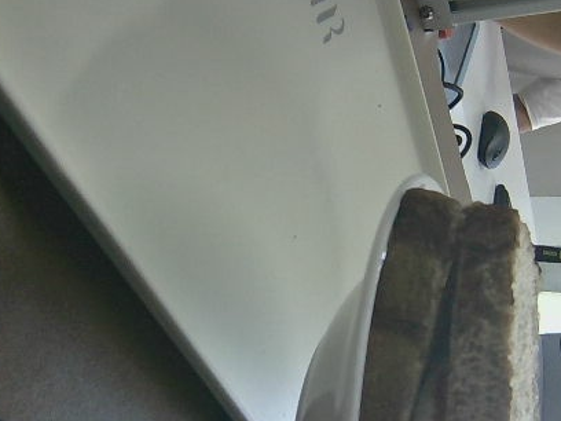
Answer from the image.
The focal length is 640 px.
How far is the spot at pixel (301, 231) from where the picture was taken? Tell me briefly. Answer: Seen from the camera, the spot at pixel (301, 231) lies at a depth of 32.0 cm.
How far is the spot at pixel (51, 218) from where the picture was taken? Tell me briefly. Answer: Seen from the camera, the spot at pixel (51, 218) lies at a depth of 18.8 cm.
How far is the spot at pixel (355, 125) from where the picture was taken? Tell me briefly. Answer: Seen from the camera, the spot at pixel (355, 125) lies at a depth of 37.9 cm.
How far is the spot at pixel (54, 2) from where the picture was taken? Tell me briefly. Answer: Seen from the camera, the spot at pixel (54, 2) lies at a depth of 18.6 cm.
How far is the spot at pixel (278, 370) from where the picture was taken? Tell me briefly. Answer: Seen from the camera, the spot at pixel (278, 370) lies at a depth of 30.0 cm.
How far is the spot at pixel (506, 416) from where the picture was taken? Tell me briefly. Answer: Seen from the camera, the spot at pixel (506, 416) lies at a depth of 14.7 cm.
